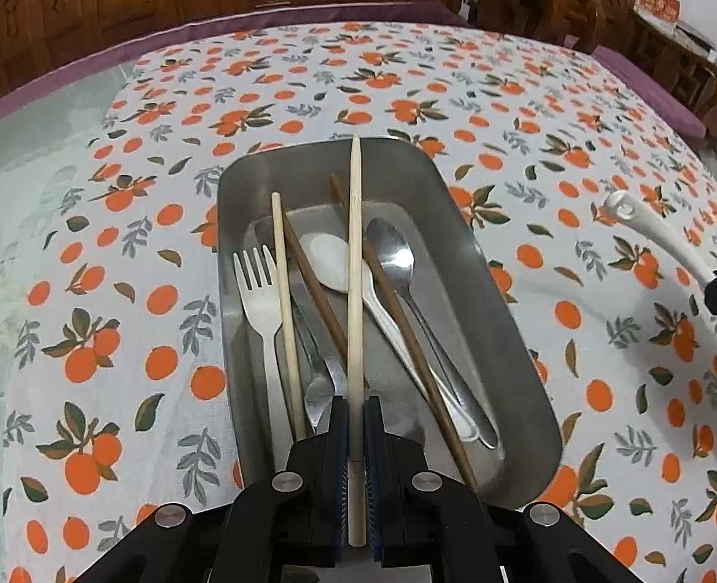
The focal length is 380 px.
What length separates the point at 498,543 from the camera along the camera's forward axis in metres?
0.06

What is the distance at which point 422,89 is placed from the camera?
36.5 cm

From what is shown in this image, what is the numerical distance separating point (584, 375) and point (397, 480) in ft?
0.58

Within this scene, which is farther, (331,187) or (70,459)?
(331,187)

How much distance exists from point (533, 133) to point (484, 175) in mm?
116

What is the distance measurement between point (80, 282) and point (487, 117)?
1.284ft

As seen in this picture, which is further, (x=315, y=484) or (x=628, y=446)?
(x=628, y=446)

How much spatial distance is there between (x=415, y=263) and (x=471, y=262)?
52mm

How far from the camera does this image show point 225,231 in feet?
0.61

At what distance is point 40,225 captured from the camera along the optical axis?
0.821ft

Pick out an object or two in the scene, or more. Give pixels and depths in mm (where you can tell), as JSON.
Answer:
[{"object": "tray", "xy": [457, 287], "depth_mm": 208}, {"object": "pale chopstick", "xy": [355, 278], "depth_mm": 155}, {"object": "white ladle", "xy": [663, 245]}, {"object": "fork", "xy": [259, 301], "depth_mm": 204}]

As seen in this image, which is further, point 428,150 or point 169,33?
point 169,33

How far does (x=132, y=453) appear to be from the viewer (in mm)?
161

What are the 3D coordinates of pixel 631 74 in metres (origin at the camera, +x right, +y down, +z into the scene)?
(0.877, -0.718, 0.829)

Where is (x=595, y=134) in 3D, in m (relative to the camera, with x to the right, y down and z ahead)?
(0.283, -0.192, 0.359)

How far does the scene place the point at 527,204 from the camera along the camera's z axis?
273mm

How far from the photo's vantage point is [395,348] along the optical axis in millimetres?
191

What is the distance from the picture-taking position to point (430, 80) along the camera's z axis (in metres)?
0.38
